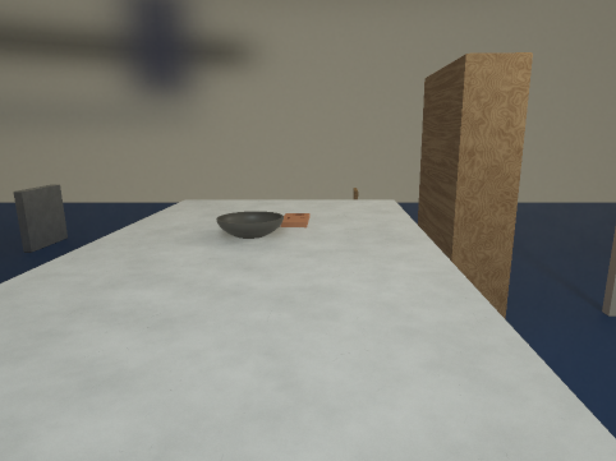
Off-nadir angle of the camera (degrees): 77°
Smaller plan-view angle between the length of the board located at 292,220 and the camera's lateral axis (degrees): 87°
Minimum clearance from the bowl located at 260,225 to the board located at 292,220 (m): 0.024 m
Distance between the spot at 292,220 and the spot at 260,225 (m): 0.136 m
